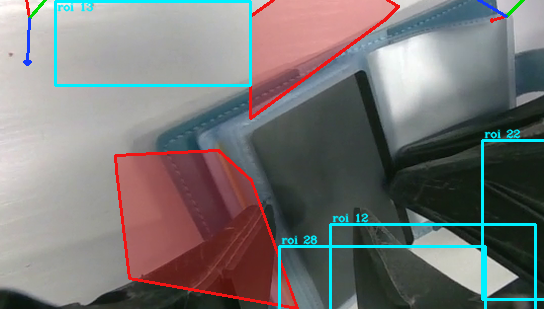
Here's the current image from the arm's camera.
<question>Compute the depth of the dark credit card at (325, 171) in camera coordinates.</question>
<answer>16.9 cm</answer>
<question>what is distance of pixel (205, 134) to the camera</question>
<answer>15.2 cm</answer>
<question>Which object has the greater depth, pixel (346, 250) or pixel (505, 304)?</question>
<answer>pixel (346, 250)</answer>
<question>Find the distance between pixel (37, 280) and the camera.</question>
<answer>14.7 cm</answer>
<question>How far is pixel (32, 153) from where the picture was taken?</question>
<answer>13.9 cm</answer>
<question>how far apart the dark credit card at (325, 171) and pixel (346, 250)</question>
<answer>3.7 cm</answer>
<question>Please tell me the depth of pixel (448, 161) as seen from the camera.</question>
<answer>16.0 cm</answer>
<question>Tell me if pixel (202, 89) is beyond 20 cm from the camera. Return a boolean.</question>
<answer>false</answer>
